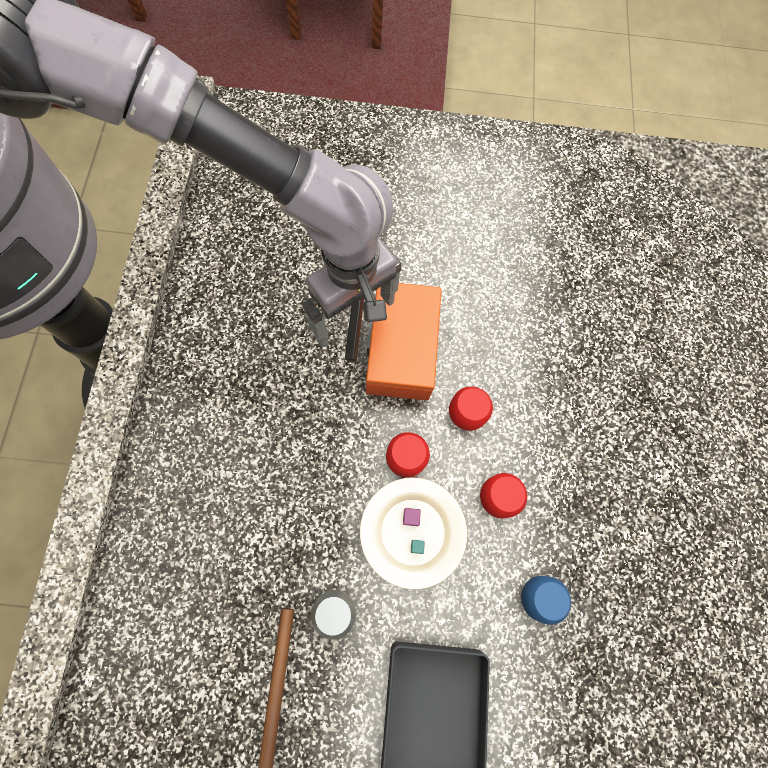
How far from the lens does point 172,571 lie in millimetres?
818

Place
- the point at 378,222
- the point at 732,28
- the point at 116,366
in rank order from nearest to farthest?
the point at 378,222, the point at 116,366, the point at 732,28

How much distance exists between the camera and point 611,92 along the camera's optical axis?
2400 millimetres

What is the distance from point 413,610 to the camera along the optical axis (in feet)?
2.682

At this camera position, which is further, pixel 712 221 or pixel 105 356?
pixel 712 221

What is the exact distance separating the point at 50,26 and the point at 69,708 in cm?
83.6

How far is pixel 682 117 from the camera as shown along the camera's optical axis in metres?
2.376

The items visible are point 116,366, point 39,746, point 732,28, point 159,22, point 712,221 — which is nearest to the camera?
point 39,746

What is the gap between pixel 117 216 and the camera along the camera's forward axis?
6.853 ft

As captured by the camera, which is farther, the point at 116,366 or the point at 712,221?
the point at 712,221

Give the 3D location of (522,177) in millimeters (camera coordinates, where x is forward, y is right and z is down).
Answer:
(1070, 279, -415)

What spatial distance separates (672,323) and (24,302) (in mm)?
1111

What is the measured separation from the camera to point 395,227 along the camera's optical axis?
1.021 metres

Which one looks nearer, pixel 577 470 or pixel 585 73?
pixel 577 470

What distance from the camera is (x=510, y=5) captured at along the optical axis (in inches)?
99.71

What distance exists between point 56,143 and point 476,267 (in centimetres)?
206.3

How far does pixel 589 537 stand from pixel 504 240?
1.832 feet

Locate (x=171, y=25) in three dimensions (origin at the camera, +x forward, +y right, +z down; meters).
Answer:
(2.363, -0.943, -1.592)

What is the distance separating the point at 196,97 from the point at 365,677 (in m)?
0.767

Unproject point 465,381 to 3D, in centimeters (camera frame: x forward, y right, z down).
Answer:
(93.4, 14.3, -0.4)

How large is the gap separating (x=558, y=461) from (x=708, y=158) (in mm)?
740

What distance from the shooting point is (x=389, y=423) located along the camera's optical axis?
35.61 inches

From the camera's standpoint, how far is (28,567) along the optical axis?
169.2 centimetres
